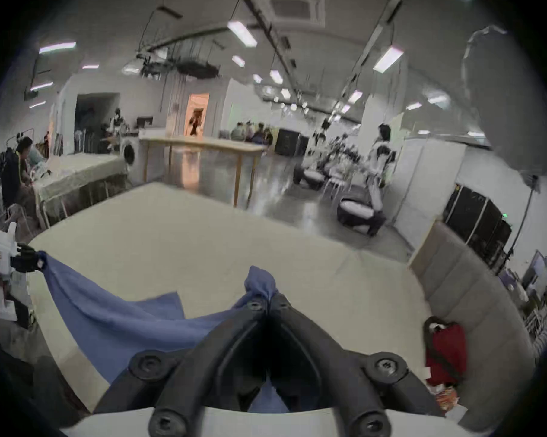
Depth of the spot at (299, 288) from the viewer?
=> The photo places the spot at (299, 288) at a depth of 0.61 metres.
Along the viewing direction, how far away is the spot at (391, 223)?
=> From where the picture was taken, the spot at (391, 223) is about 2.81 metres away.
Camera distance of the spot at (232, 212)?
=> Seen from the camera, the spot at (232, 212) lies at a depth of 1.05 metres.
